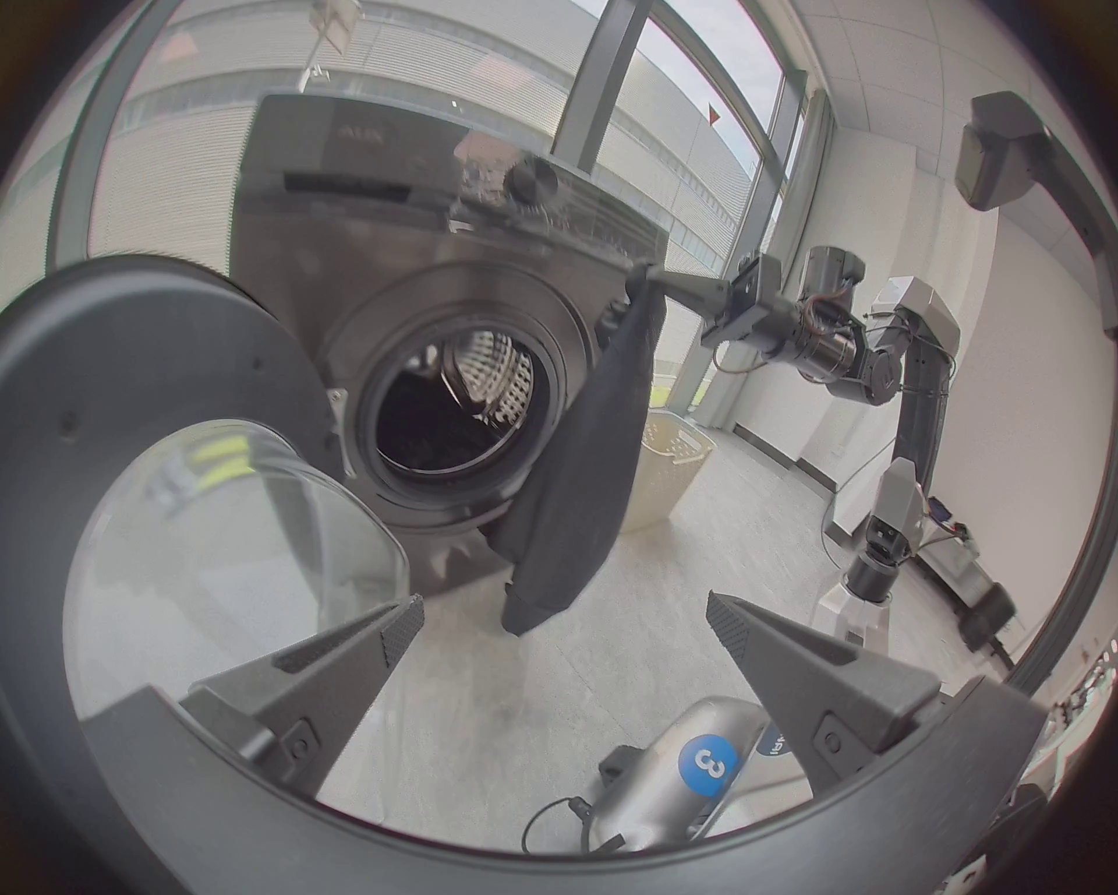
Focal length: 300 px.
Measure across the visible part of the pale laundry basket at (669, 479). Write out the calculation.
Physical span ≈ 40.0 cm
Endpoints: (660, 520), (683, 419)
Apparent span = √((683 − 660)² + (520 − 419)²) = 104 px
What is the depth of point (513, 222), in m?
0.29
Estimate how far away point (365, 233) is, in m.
0.22
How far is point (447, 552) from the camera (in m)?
0.57
